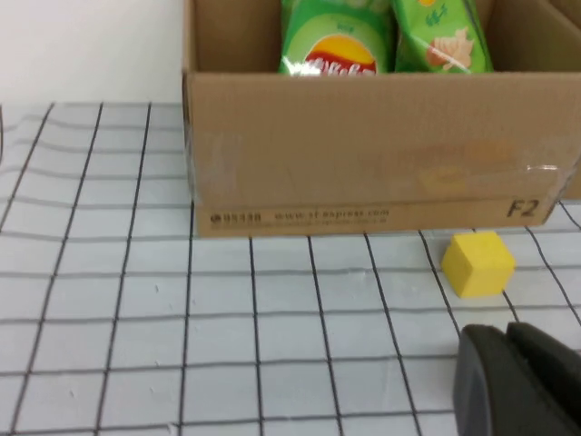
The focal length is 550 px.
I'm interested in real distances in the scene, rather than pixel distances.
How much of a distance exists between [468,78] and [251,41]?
265mm

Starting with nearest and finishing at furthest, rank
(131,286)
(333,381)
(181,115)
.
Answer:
(333,381), (131,286), (181,115)

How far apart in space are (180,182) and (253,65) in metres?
0.159

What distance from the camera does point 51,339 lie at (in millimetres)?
382

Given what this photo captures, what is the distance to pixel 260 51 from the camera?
573 millimetres

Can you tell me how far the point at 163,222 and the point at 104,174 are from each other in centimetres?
9.0

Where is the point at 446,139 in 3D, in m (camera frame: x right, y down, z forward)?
(0.118, -0.064, 0.409)

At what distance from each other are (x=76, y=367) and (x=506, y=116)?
347 mm

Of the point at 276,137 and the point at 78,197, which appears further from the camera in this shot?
the point at 78,197

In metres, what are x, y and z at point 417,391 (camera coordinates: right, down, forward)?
(0.087, 0.112, 0.372)

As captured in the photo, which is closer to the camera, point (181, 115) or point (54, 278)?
point (54, 278)

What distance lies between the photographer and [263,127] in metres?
0.379

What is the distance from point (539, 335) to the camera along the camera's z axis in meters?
0.104

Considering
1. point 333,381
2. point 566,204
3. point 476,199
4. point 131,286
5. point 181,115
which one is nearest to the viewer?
point 333,381

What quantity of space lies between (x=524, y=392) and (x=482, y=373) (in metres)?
0.011

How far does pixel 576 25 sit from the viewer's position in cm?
46.4

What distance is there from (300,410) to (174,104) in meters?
0.387

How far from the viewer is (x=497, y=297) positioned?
439mm

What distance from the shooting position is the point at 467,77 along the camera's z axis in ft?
1.221

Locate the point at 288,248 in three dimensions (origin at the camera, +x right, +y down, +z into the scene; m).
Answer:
(0.001, 0.020, 0.461)

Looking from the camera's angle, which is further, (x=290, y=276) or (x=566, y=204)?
(x=566, y=204)

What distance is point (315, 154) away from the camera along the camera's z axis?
15.88 inches

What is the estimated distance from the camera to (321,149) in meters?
0.400
